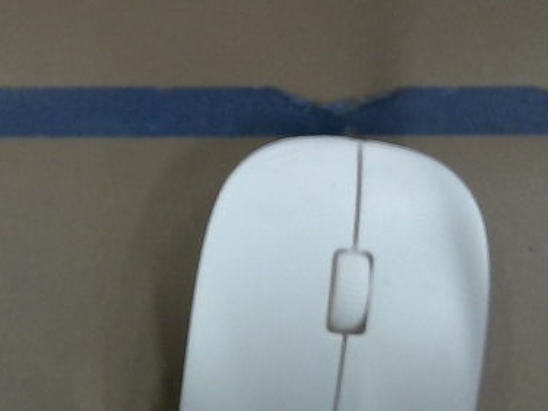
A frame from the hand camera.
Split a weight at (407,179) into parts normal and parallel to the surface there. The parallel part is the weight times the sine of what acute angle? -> 23 degrees
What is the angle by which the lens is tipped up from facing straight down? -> 13 degrees
